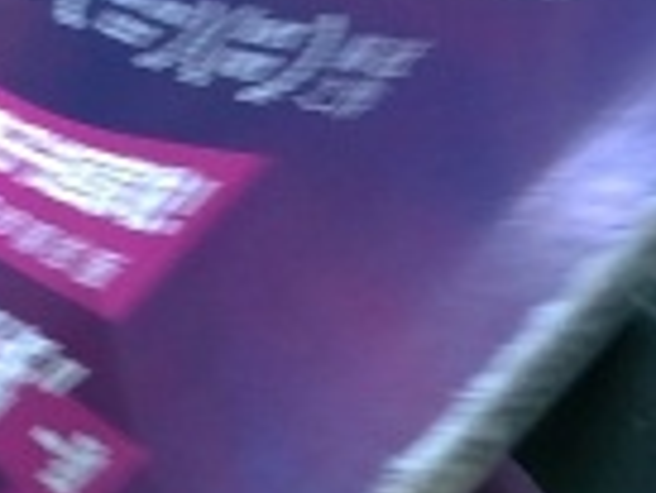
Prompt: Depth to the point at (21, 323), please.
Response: The camera is 13.7 cm from the point at (21, 323).

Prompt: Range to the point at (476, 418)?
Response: It's about 8.8 cm away.

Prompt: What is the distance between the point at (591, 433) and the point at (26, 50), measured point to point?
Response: Estimated: 11.3 cm.

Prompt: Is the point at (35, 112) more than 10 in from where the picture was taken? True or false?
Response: False

